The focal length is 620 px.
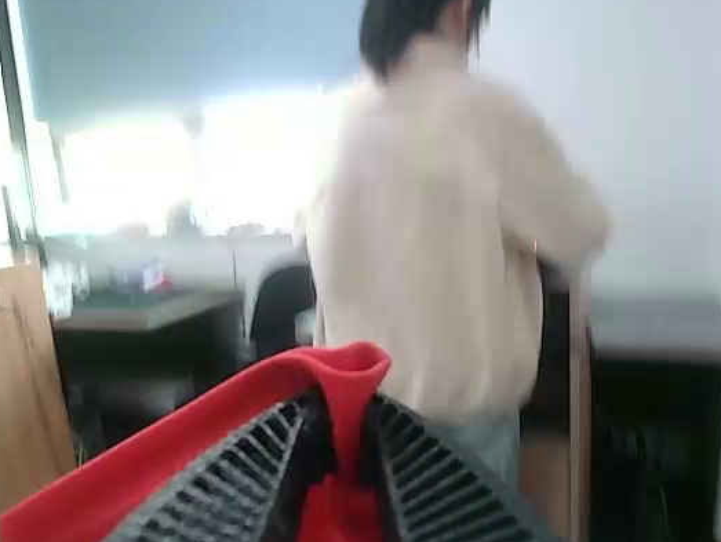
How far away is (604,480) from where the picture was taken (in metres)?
1.806

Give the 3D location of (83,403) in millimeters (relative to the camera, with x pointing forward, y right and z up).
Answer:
(2372, -1037, -497)

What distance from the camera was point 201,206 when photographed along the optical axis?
8.275 ft

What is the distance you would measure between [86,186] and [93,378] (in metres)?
0.874

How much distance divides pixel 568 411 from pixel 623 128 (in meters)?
0.900

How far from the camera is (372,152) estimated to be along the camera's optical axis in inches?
39.34

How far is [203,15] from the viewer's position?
7.738 ft

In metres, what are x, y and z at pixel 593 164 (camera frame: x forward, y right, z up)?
(1.827, 0.680, 0.309)

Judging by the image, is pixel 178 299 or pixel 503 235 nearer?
pixel 503 235

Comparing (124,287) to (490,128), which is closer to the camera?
(490,128)

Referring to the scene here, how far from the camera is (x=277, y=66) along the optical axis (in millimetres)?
2284

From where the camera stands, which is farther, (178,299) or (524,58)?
(178,299)

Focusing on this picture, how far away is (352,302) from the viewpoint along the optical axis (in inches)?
41.31

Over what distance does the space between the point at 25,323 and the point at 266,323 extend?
77.5 centimetres

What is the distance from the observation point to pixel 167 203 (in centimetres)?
258.1

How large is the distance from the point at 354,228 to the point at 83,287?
6.392 ft

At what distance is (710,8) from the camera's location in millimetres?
1637
